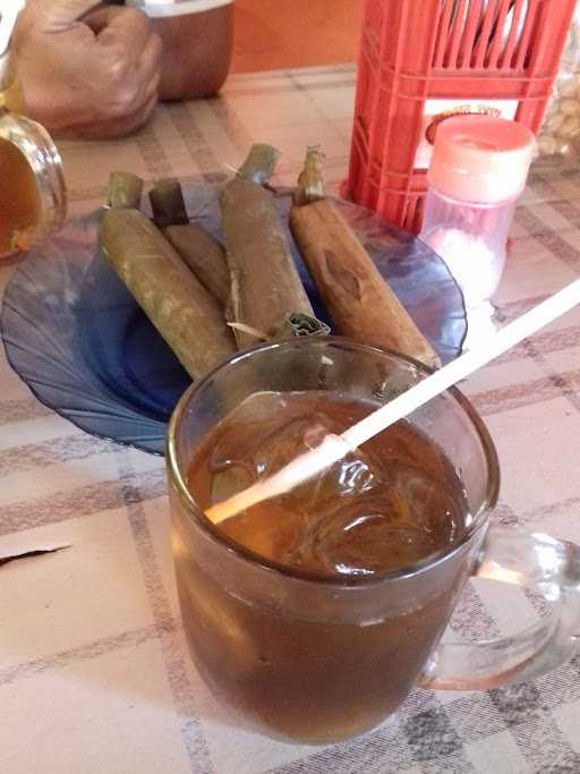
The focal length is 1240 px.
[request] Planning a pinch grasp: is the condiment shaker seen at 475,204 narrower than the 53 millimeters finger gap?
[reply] yes
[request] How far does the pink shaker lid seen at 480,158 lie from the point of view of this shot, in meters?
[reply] about 0.516 meters
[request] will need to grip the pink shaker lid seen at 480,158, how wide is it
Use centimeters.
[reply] about 4.3 centimeters
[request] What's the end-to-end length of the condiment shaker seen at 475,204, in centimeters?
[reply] about 10.0 centimeters
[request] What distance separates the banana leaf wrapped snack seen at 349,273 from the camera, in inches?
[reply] about 19.6 inches
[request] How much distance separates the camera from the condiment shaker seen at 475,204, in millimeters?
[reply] about 534 millimeters
